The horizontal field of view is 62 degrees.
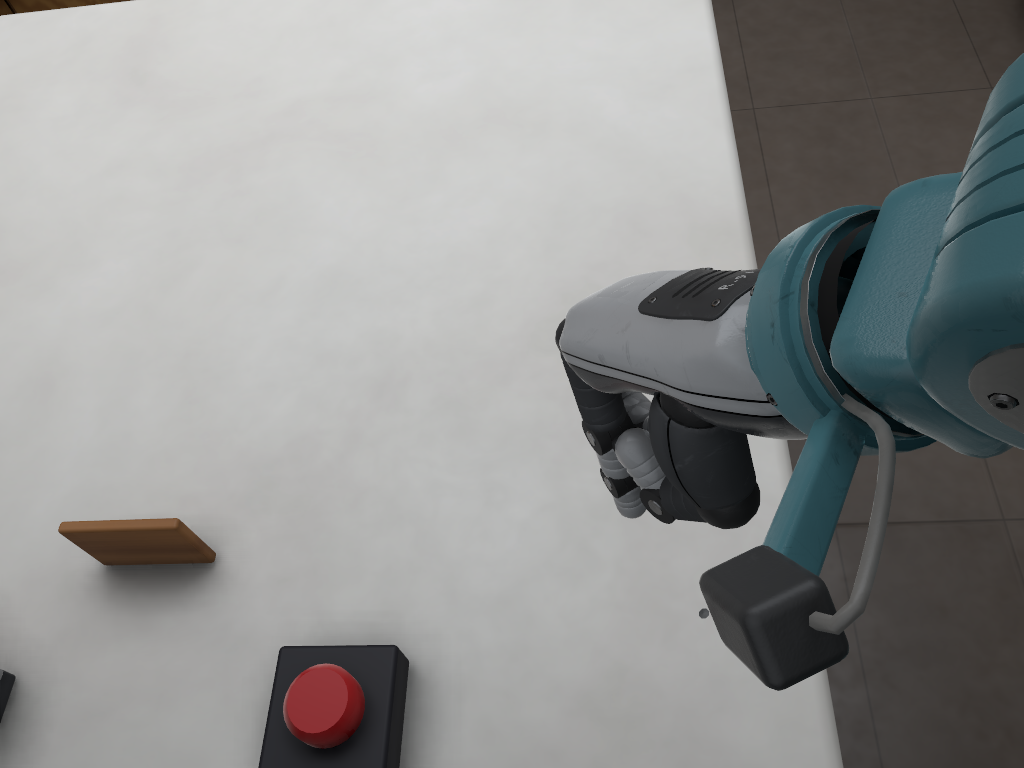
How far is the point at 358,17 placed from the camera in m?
1.130

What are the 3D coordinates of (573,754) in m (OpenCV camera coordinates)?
(0.043, 0.258, 0.594)

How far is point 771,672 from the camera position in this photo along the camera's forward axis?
15.7cm

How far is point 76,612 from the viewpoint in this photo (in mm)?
705

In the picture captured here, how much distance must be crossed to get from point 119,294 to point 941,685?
1.392 meters

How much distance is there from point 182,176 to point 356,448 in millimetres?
457

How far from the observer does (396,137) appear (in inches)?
38.75

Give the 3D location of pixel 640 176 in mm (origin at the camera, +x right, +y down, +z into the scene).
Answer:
(135, -218, 897)

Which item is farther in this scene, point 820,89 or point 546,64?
point 820,89

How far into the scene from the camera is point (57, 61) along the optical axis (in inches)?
45.99

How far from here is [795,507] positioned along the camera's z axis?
0.185 meters

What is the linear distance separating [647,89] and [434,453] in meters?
0.509

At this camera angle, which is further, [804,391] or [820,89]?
[820,89]

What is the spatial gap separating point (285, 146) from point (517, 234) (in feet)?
1.068

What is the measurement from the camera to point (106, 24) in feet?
3.950

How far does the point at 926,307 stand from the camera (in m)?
0.156

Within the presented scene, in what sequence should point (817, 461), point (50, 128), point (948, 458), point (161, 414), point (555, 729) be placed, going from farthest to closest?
point (948, 458) → point (50, 128) → point (161, 414) → point (555, 729) → point (817, 461)

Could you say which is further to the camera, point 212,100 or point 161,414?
point 212,100

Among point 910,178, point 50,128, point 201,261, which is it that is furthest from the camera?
point 910,178

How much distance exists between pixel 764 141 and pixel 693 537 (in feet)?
5.839

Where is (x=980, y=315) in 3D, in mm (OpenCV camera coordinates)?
(79, -12, 144)

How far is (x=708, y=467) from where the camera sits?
0.271 metres

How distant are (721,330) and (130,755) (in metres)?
0.597
